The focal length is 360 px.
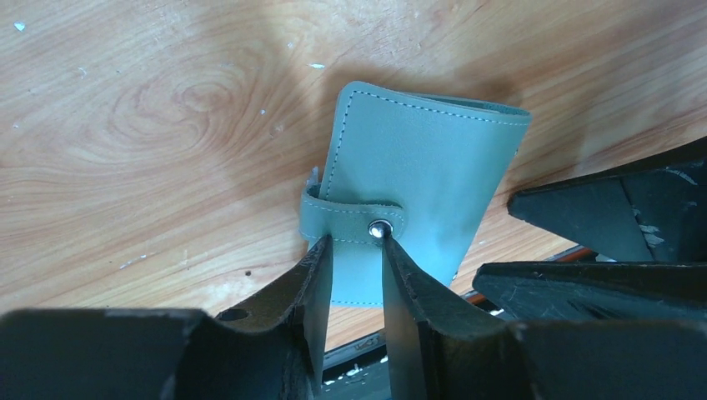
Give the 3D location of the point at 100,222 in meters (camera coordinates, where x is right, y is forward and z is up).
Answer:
(-0.099, 0.136, -0.007)

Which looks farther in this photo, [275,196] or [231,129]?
[275,196]

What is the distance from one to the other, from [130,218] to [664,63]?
23.1 cm

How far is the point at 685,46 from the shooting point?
15.2cm

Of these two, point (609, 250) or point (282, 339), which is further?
point (609, 250)

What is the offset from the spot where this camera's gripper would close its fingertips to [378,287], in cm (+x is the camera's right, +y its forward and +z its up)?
(1.0, 2.1, -2.2)

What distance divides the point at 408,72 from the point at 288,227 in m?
0.081

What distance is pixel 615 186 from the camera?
0.483ft

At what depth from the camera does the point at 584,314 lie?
12.1cm

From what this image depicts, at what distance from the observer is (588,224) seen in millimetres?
162

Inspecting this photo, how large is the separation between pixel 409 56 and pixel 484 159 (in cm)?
4.7

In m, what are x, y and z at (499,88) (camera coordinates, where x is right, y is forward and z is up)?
(0.056, 0.143, 0.046)

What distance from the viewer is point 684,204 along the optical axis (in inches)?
5.38

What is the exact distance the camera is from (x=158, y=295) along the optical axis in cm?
16.4

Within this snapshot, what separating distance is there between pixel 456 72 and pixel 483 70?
0.036 feet

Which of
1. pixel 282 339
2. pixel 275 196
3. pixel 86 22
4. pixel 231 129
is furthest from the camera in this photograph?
pixel 275 196

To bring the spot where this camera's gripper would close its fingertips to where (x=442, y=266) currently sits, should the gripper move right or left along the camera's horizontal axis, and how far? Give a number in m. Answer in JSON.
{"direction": "right", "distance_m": 0.040}

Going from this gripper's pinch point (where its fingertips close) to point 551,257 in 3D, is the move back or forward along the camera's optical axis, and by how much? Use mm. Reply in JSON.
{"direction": "forward", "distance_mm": 71}

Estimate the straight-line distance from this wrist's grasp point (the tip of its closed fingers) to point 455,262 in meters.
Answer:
0.052

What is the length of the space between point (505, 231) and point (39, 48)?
203 millimetres

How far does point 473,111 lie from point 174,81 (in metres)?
0.099

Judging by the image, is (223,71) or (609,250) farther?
(609,250)

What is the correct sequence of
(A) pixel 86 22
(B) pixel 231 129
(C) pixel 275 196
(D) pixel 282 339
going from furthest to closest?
(C) pixel 275 196, (B) pixel 231 129, (A) pixel 86 22, (D) pixel 282 339

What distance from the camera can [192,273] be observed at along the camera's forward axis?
0.162 m

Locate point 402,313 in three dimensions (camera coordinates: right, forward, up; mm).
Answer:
(9, 77, -24)

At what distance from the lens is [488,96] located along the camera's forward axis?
144 millimetres

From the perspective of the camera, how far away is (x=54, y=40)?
100mm
